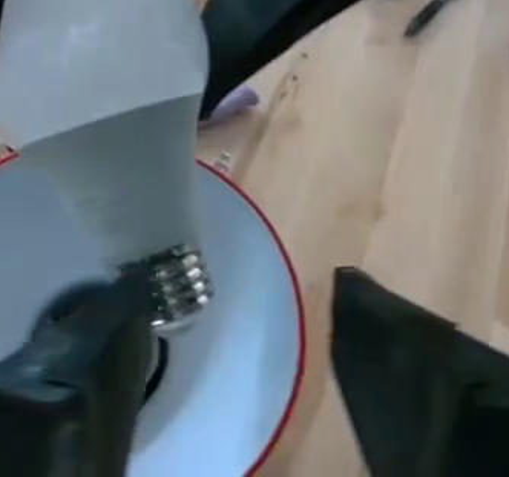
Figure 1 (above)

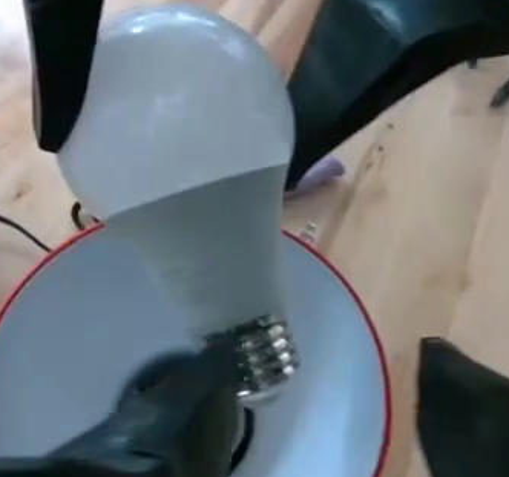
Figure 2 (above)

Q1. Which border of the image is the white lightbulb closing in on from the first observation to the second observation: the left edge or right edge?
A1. right edge

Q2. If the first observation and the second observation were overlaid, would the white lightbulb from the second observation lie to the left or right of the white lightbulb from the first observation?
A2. right

